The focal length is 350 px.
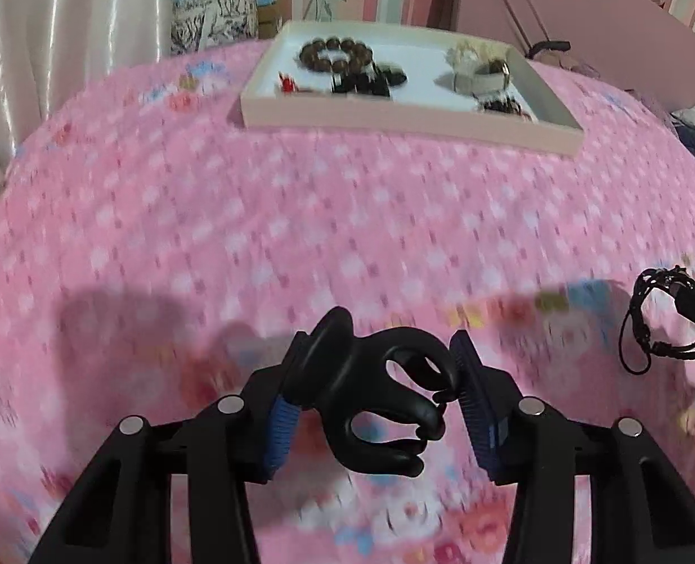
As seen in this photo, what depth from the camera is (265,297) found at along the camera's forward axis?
0.629 ft

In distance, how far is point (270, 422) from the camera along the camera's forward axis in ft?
0.24

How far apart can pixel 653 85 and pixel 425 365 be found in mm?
1889

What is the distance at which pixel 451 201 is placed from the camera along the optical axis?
0.24m

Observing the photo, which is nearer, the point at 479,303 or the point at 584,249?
the point at 479,303

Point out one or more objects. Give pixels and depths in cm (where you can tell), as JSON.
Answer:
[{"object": "bracelets", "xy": [656, 318]}, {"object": "brown bead bracelet", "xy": [332, 54]}, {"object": "white band", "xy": [479, 76]}, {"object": "patterned bag", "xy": [214, 17], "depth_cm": 55.7}, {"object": "shallow pale tray", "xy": [408, 118], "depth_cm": 26.7}, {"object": "shiny white curtain", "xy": [43, 76]}]

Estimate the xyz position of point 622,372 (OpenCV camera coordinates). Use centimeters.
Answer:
(17.0, 6.2, 16.3)

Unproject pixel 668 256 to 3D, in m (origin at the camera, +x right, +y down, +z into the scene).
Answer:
(0.294, -0.016, 0.218)

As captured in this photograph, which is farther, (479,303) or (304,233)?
(304,233)

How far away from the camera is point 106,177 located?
23.2 cm

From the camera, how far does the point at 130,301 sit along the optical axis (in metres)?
0.18

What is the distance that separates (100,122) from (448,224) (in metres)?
0.37

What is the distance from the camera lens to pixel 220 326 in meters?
0.18

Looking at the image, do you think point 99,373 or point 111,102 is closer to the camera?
point 99,373

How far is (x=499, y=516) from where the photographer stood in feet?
0.42

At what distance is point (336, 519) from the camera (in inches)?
5.15

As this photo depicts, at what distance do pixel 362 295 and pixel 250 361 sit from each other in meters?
0.07

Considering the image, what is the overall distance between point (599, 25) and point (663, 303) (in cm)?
136.8
